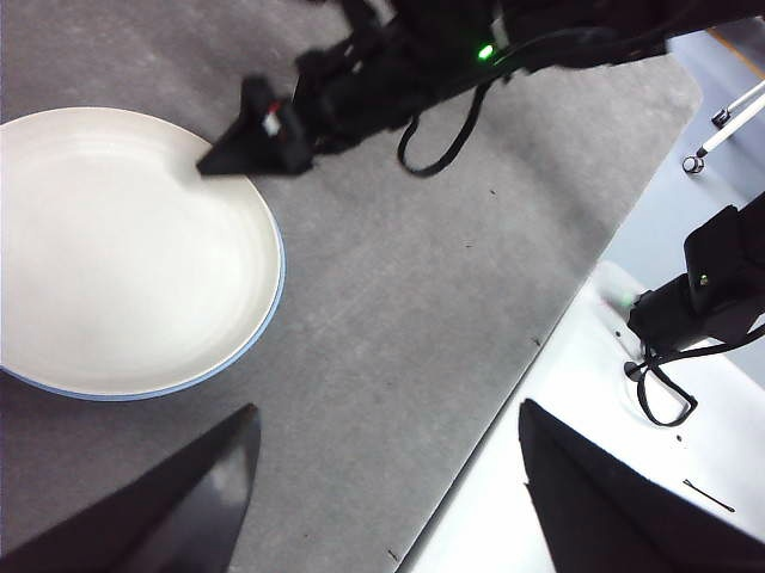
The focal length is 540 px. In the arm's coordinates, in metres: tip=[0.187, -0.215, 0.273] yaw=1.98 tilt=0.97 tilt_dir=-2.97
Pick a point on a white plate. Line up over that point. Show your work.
White plate: pixel (120, 251)
Going straight down, the gripper lands at: (254, 554)
Gap right in the image ≈ -0.112 m
Gap up in the image ≈ 0.166 m
Image right, in the arm's axes = (cos(yaw), sin(yaw)) = (cos(1.98), sin(1.98)) = (-0.398, 0.917)
Image up, in the arm's axes = (-sin(yaw), cos(yaw)) = (-0.917, -0.398)
Move = gap right × image right + gap up × image up = -0.112 × (-0.398, 0.917) + 0.166 × (-0.917, -0.398) = (-0.108, -0.169) m
Target = tip + move = (0.187, -0.215) + (-0.108, -0.169) = (0.079, -0.384) m
Distance to move = √((-0.108)² + (-0.169)²) = 0.201 m
Lined up before the move (within 0.02 m)? 0.201 ≥ 0.02, so no
